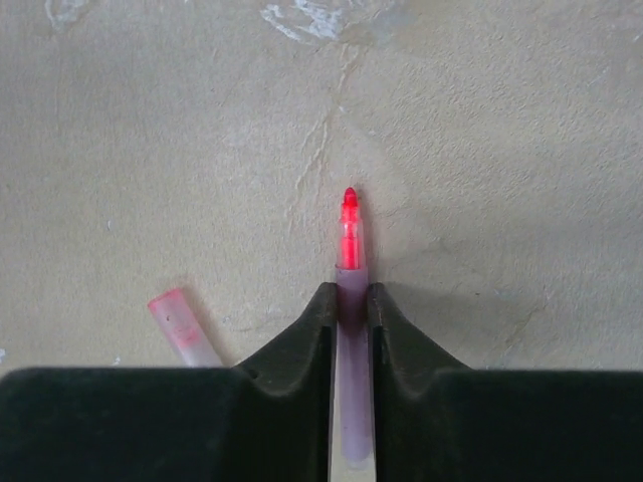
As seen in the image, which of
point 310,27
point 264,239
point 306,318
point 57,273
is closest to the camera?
point 306,318

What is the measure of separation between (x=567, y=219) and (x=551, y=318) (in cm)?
3.4

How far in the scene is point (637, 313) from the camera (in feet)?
0.43

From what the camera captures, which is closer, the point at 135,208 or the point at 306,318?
the point at 306,318

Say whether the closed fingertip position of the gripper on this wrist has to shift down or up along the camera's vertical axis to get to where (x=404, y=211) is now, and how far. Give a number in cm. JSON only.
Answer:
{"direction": "up", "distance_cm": 2.8}

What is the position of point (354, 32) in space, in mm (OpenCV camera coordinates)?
(10, -63, 131)

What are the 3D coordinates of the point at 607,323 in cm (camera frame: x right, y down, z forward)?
(9.5, 2.7, 13.5)

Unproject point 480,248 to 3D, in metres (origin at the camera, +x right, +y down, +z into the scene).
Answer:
(0.052, 0.002, 0.138)

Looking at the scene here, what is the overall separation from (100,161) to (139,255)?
0.119 feet

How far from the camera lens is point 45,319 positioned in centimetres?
18.6

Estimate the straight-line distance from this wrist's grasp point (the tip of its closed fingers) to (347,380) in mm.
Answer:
32

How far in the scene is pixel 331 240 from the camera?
0.15 m

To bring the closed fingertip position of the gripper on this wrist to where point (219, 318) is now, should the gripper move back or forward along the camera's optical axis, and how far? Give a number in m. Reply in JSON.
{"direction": "forward", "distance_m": 0.018}

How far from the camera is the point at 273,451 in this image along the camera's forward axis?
0.05 meters

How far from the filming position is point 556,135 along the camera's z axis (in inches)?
4.90

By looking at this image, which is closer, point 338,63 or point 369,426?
point 338,63

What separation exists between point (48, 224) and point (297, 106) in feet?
0.35

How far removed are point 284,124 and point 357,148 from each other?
0.081 feet

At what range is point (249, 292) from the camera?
162 millimetres

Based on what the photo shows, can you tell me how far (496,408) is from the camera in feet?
0.10

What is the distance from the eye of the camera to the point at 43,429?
0.03 meters

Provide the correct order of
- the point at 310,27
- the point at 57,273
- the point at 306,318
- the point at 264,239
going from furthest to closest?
the point at 57,273
the point at 264,239
the point at 310,27
the point at 306,318

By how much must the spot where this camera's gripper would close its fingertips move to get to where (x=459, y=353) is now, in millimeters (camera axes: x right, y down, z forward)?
(38, 22, 1)

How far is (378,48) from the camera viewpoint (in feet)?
0.43

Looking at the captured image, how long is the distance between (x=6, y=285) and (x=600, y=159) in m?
0.23

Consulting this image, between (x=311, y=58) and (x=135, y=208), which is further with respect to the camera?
(x=135, y=208)

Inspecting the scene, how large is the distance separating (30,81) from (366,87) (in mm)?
118
